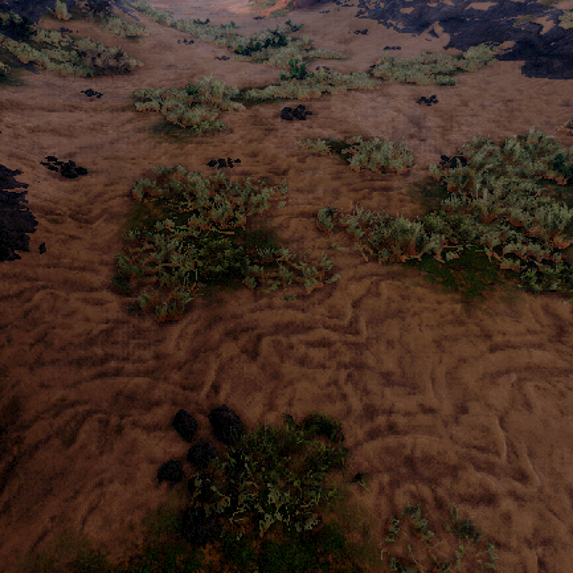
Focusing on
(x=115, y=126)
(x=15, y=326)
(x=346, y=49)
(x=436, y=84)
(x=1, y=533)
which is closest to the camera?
(x=1, y=533)

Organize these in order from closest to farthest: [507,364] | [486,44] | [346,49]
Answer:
[507,364] < [486,44] < [346,49]

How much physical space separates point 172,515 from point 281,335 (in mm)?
1556

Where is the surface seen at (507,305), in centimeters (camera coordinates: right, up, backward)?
(201, -14, -417)

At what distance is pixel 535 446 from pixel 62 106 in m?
8.69

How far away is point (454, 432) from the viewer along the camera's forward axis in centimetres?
306

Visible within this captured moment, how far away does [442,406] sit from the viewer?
3.22 metres

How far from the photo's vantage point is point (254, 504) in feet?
8.16

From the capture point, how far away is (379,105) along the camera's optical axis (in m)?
9.19

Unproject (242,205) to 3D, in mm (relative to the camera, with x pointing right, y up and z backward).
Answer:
(-563, 1023, -5156)

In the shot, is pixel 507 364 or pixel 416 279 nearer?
pixel 507 364

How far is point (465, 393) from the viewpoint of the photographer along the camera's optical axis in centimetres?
335

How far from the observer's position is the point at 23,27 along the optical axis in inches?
375

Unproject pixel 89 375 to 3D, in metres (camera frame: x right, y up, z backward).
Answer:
(-1.46, -0.64, -3.07)

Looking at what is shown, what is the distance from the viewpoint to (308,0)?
19.5 meters

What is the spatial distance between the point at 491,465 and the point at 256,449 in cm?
147

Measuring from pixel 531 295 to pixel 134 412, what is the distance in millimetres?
3679

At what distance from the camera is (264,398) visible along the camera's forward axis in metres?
3.11

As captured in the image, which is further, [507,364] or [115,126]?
[115,126]

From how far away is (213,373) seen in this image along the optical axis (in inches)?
126

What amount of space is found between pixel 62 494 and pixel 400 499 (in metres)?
1.93

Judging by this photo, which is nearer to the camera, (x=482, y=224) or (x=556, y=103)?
(x=482, y=224)

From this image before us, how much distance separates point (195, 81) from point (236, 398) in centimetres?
939
